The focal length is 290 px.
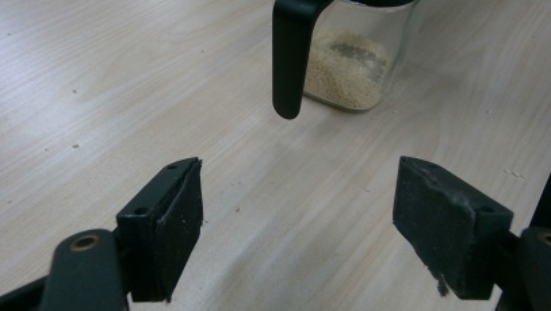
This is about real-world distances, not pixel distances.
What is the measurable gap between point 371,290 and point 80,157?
6.50 inches

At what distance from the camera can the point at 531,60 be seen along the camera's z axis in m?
0.201

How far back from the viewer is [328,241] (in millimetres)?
132

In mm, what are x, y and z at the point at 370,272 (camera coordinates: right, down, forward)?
(40, 49, 123)

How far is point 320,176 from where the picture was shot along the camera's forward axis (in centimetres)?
15.2

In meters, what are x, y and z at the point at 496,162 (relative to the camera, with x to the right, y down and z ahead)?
(0.116, 0.004, 0.153)

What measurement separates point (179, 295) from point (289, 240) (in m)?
0.051

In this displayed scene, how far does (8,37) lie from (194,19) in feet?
0.500

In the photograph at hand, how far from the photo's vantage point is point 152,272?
6.7cm

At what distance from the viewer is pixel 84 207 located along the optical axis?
14.6 cm

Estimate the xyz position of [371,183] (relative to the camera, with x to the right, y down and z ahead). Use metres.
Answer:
(0.049, 0.014, 0.149)

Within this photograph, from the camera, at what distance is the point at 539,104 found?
176mm

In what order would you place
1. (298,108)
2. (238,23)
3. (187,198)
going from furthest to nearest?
1. (238,23)
2. (298,108)
3. (187,198)

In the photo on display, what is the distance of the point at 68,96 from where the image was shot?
0.643 feet

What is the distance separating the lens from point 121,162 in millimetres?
162

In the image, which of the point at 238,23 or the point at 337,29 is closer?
the point at 337,29

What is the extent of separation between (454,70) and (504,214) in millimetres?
168

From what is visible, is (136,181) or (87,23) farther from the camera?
(87,23)

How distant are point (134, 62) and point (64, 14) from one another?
0.374 feet

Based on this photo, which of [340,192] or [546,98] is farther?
[546,98]

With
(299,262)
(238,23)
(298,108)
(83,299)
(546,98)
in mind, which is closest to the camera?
(83,299)

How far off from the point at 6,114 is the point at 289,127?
0.598 feet

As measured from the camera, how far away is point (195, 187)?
0.093m
